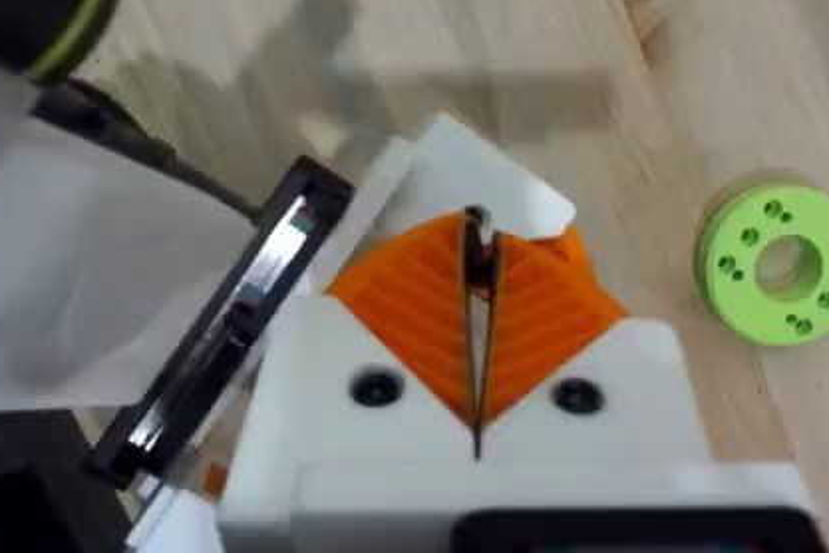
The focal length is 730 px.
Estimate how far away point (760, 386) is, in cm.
42.2
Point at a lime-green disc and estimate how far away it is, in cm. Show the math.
Position in the image: (782, 307)
Endpoints: (781, 185), (781, 345)
Apparent size = 345 - 185 = 160 px
Actual size ~ 8.8 cm
Depth = focal length * actual size / apparent size = 730 * 8.8 / 160 = 40.2 cm
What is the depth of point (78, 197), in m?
0.140
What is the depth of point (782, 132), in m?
0.404
